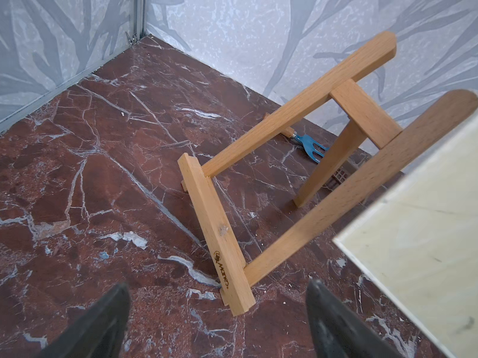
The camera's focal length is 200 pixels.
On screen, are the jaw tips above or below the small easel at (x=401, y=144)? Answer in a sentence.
The jaw tips appear below the small easel at (x=401, y=144) in the image.
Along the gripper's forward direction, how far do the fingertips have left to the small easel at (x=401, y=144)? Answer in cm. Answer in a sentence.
The fingertips would draw level with the small easel at (x=401, y=144) after a forward move of 7.7 centimetres.
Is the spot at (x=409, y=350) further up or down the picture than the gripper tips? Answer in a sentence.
The spot at (x=409, y=350) is further down in the picture.
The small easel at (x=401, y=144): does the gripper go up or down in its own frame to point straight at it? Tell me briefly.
The gripper should go up.
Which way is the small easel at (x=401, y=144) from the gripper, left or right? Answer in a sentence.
To bring the tool in line with the small easel at (x=401, y=144), nudge it right.
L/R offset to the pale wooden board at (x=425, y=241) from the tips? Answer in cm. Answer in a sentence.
Measured sideways from the fingers, the position of the pale wooden board at (x=425, y=241) is 10.2 centimetres right.
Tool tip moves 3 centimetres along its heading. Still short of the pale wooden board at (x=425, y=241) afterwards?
no
